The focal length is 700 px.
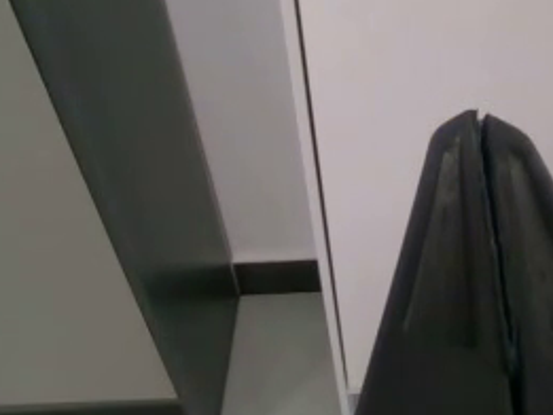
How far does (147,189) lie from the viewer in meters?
0.74

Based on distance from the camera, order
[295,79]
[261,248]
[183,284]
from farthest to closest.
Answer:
[261,248] > [183,284] > [295,79]

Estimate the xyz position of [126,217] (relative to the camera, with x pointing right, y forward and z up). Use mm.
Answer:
(-133, 685, -7)

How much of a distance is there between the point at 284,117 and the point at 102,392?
377 millimetres

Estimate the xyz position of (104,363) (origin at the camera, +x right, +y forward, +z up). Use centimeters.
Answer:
(-17.7, 81.4, -16.4)

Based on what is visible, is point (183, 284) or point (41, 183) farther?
point (183, 284)

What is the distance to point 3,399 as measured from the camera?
2.896 feet

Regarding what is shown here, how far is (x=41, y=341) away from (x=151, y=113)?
0.858 ft

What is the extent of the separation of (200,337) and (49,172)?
0.36 meters

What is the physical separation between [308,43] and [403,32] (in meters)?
0.07

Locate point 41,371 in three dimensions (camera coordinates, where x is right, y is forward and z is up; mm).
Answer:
(-246, 837, -175)

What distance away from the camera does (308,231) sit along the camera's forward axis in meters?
1.04

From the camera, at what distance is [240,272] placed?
1101 millimetres

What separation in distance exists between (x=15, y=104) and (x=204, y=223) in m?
0.39

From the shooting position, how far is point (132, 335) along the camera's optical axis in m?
0.77

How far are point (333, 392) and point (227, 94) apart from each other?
1.435ft

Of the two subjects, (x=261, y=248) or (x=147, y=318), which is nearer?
(x=147, y=318)

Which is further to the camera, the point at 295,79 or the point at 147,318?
the point at 147,318

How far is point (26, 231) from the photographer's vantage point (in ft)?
2.21

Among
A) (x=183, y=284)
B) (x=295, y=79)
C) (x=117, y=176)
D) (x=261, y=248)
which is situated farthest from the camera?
(x=261, y=248)

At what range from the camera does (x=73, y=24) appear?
58.1cm

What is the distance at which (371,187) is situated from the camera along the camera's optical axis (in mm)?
599

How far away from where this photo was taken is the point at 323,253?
65.8 cm
